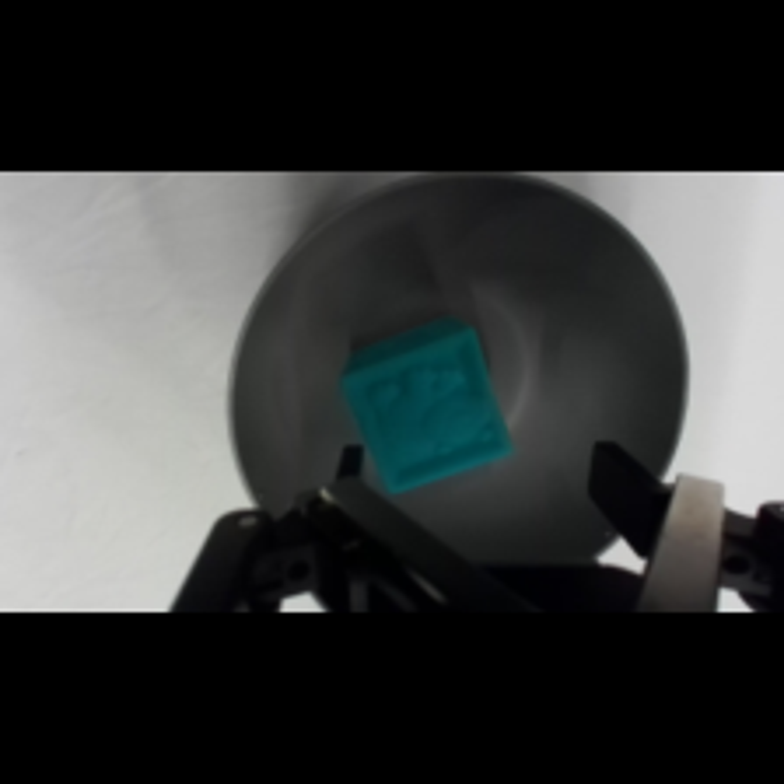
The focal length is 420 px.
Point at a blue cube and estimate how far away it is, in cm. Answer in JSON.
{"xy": [425, 418], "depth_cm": 17.4}
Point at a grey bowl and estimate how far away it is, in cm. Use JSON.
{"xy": [281, 334], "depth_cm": 17.8}
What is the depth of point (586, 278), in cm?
17.5
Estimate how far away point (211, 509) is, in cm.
23.2
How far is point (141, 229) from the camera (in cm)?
19.3
